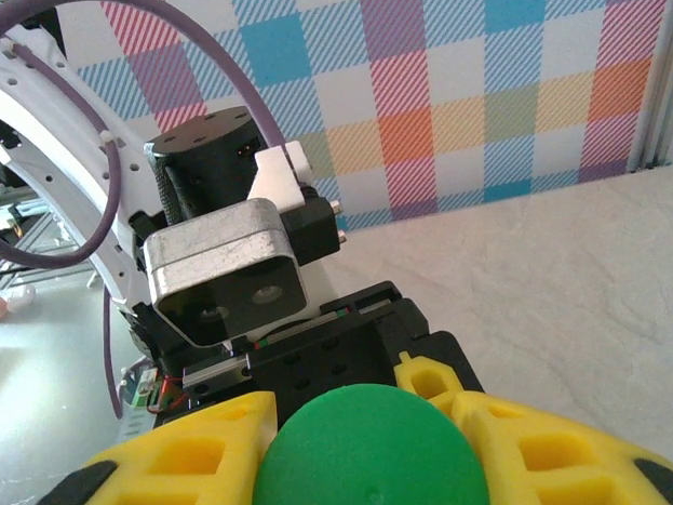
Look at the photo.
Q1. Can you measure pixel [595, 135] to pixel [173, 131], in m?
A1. 0.757 m

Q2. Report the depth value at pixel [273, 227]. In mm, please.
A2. 120 mm

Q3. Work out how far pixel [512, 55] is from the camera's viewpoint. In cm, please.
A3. 64.7 cm

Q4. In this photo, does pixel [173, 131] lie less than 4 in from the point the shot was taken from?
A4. nope

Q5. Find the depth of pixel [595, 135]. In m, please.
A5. 0.737 m

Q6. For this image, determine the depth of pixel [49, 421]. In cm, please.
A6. 54.0 cm

